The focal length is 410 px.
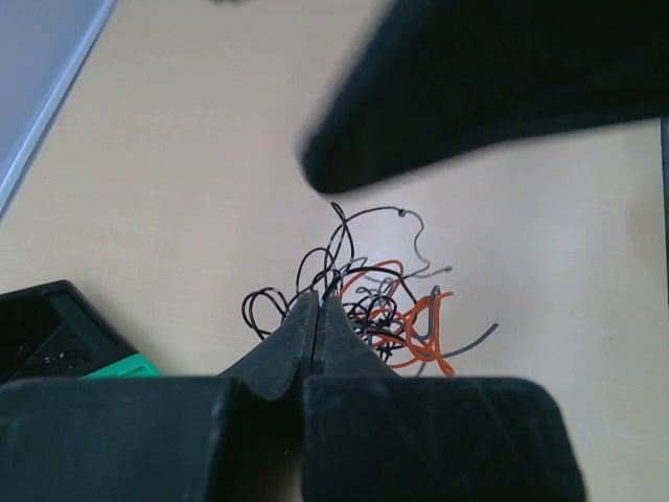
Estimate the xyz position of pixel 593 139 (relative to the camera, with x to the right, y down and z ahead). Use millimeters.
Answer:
(257, -118, 407)

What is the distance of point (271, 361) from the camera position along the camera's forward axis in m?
0.086

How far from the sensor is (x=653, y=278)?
351 millimetres

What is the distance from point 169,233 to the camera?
0.440 metres

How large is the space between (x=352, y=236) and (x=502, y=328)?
16.1 cm

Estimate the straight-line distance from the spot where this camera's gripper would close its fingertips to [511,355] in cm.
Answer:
25.9

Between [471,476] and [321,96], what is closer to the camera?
[471,476]

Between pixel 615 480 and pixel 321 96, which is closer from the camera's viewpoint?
pixel 615 480

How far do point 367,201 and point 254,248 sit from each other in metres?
0.125

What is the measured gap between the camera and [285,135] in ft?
1.521

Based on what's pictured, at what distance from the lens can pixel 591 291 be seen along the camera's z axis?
35.5cm

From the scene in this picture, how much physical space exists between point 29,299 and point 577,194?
0.525 m

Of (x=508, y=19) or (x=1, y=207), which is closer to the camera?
(x=508, y=19)

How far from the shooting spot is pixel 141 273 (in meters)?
0.427

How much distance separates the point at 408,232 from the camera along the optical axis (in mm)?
400

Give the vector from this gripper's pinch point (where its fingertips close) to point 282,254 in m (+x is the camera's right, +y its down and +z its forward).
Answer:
(-0.049, -0.018, 0.261)

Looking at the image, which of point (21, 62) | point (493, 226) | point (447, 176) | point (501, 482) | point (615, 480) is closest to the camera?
point (501, 482)

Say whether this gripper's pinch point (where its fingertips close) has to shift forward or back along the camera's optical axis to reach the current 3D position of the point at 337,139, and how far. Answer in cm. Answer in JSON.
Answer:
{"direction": "back", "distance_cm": 9.2}

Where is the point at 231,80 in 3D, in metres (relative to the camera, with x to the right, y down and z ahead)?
(-0.132, -0.221, 0.508)

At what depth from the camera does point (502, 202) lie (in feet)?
1.303

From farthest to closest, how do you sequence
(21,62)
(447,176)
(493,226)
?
1. (21,62)
2. (447,176)
3. (493,226)

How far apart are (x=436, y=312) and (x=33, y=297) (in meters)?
0.372

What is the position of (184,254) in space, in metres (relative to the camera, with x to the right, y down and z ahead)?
(-0.160, -0.002, 0.427)

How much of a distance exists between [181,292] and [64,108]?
0.333m

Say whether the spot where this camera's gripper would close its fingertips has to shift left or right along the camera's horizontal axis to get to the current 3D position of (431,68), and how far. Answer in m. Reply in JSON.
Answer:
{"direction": "right", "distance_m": 0.017}

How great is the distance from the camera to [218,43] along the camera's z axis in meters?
0.535

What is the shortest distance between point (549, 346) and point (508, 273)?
71mm
